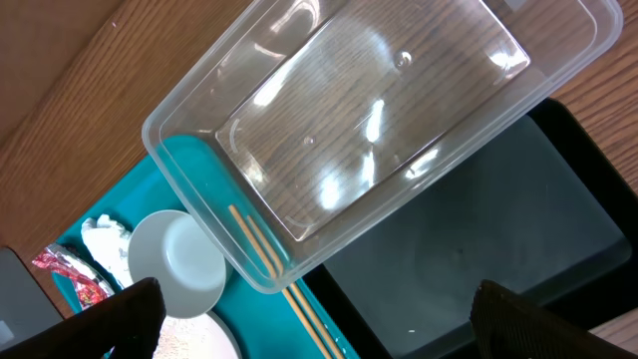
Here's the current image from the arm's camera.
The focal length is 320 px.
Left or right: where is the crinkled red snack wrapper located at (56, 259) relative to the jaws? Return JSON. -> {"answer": "left"}
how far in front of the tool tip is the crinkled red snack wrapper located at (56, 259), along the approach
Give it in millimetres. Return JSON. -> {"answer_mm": 242}
